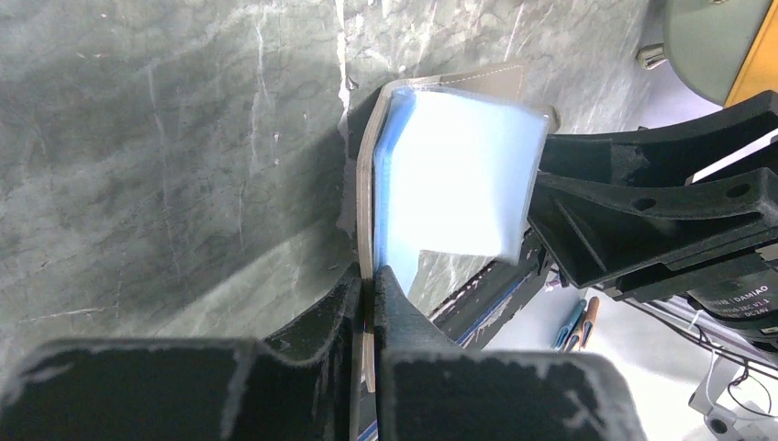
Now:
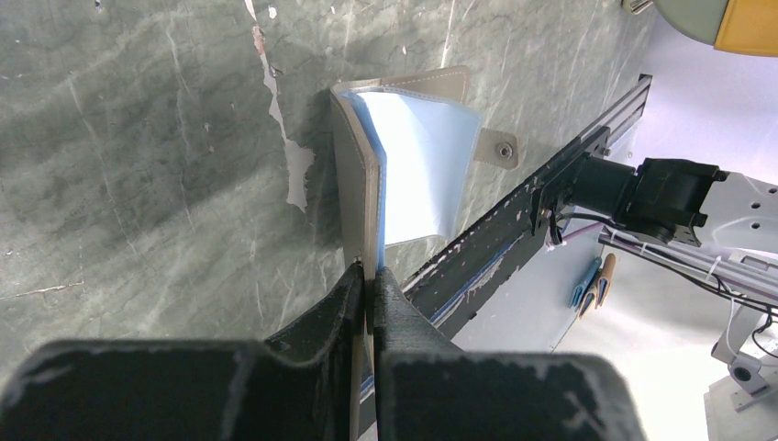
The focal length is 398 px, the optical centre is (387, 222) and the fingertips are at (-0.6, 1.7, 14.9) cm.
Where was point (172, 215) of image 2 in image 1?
[225, 232]
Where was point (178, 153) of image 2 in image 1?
[243, 163]
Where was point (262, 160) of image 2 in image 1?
[322, 178]
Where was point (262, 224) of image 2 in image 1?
[310, 249]
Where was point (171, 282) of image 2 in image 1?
[209, 308]
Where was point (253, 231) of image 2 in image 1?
[300, 256]
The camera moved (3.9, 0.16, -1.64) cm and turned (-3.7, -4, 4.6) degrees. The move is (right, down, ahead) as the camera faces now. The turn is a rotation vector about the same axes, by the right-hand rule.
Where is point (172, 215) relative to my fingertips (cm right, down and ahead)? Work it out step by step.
In image 1: (225, 232)
Lens distortion: small
With the camera's turn undone = (225, 232) rotated by (3.7, 4, -4.6) degrees = (257, 218)
Disparity in x = 257 − 172 = 85 px
Pixels from centre = 257 − 387 = -130 px
Depth = (focal length × move right − pixels from centre × move ahead) / disparity = (398 × 3.9 − (-130) × (-1.64)) / 85 = (1552.2 − 213.2) / 85 = 1339 / 85 = 15.8 cm
Right of the camera = (x − centre x) × depth / focal length = (172 − 387) × 15.8 / 398 = -8.5 cm
Down from the camera = (y − centre y) × depth / focal length = (215 − 222) × 15.8 / 398 = -0.3 cm
Offset = (right, down, depth) − fingertips = (-8.5, -0.3, 15.8) − (-0.6, 1.7, 14.9) = (-7.9, -2.0, 0.9) cm
Between the fingers? no
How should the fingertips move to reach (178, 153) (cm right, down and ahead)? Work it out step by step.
In image 1: (243, 163)
Lens distortion: small
With the camera's turn undone = (243, 163) rotated by (3.7, 4, -4.6) degrees = (267, 149)
Disparity in x = 267 − 178 = 89 px
Pixels from centre = 267 − 387 = -120 px
Depth = (focal length × move right − pixels from centre × move ahead) / disparity = (398 × 3.9 − (-120) × (-1.64)) / 89 = (1552.2 − 196.8) / 89 = 1355.4 / 89 = 15.2 cm
Right of the camera = (x − centre x) × depth / focal length = (178 − 387) × 15.2 / 398 = -8.0 cm
Down from the camera = (y − centre y) × depth / focal length = (153 − 222) × 15.2 / 398 = -2.6 cm
Offset = (right, down, depth) − fingertips = (-8.0, -2.6, 15.2) − (-0.6, 1.7, 14.9) = (-7.4, -4.3, 0.3) cm
Between the fingers? no
